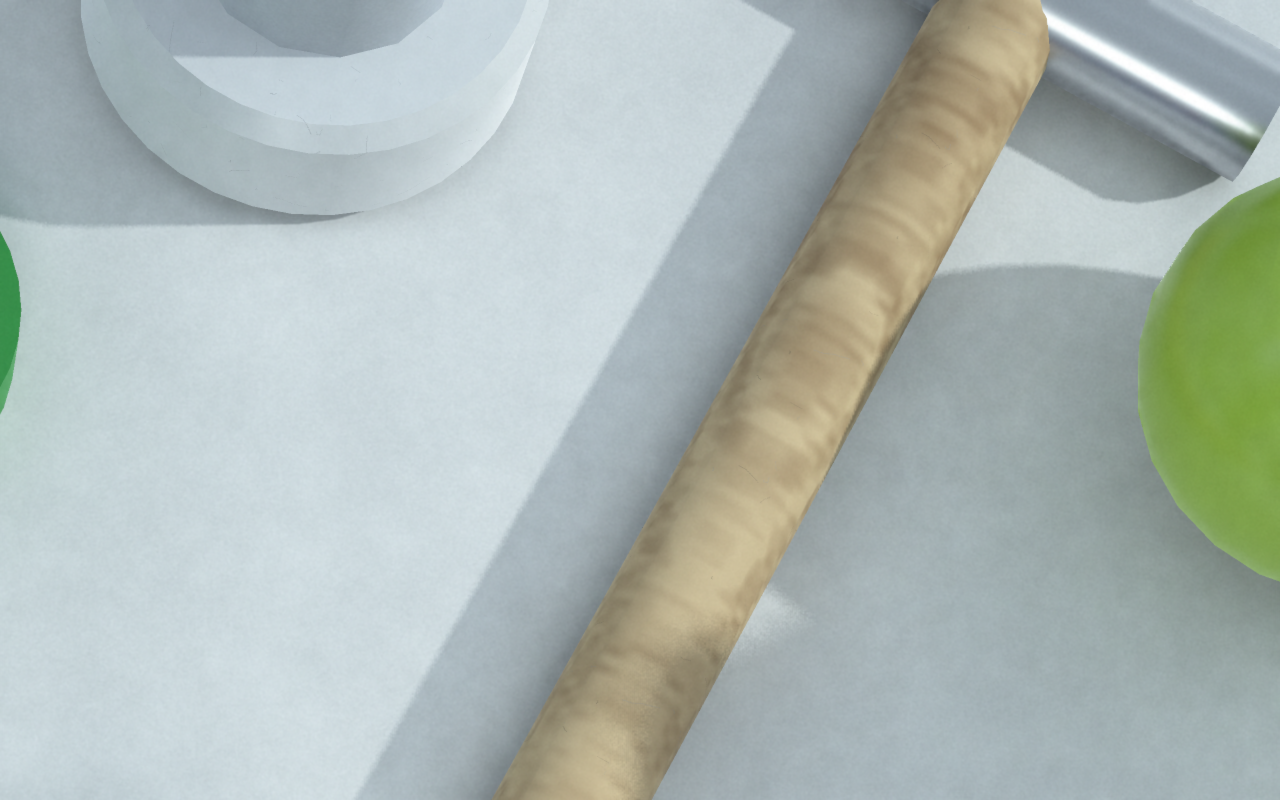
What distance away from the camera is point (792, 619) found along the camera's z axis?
34.15 inches

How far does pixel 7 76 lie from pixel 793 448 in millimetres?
165

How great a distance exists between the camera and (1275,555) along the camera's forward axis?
2.785 ft

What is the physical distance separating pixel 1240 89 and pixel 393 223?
0.16m

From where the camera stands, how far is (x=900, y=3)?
920 millimetres

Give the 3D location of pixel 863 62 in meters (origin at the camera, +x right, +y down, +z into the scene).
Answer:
(0.044, -0.066, 0.914)

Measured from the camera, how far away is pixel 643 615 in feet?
2.74

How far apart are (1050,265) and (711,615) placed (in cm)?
11.4

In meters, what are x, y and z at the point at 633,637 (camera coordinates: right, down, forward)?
(-0.001, 0.042, 0.834)

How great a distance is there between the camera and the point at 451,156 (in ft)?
2.87

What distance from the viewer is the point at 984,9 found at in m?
0.89

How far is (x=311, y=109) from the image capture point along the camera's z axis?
33.45 inches

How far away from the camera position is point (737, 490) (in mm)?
847

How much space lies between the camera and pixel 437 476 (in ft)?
2.84

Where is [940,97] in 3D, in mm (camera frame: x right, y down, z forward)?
(57, -57, 885)

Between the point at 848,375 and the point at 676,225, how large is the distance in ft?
0.17

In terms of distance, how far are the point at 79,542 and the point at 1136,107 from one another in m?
0.22
